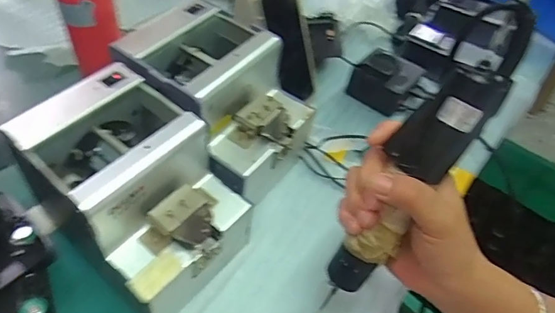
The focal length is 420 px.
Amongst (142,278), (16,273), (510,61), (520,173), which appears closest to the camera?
(510,61)

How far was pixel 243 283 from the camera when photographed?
0.416 metres

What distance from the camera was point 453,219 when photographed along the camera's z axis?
306mm

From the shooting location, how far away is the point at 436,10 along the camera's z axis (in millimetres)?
717

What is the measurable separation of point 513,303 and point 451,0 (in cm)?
53.7

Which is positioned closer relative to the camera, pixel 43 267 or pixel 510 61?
pixel 510 61

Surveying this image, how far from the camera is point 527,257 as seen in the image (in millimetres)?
922

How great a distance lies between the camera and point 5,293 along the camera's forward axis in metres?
0.367

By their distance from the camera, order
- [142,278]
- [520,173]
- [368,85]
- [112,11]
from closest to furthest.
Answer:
[142,278], [112,11], [368,85], [520,173]

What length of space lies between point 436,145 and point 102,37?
1.245ft

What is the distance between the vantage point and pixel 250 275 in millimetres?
422

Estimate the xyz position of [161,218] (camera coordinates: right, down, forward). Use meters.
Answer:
(-0.095, 0.051, 0.339)

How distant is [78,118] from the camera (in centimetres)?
34.3

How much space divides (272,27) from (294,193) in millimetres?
209

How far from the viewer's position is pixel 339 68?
62.0cm

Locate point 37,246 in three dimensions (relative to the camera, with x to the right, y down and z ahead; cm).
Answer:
(-23.3, 8.8, 39.0)

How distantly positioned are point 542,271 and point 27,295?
0.929m

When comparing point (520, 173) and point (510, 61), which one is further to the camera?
point (520, 173)

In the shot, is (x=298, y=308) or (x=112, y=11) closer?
(x=298, y=308)

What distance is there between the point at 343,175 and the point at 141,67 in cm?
25.9

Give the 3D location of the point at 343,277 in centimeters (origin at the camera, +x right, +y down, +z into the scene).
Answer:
(5.2, 9.9, 35.8)

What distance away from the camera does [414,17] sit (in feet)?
2.330

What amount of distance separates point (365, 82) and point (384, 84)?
27mm
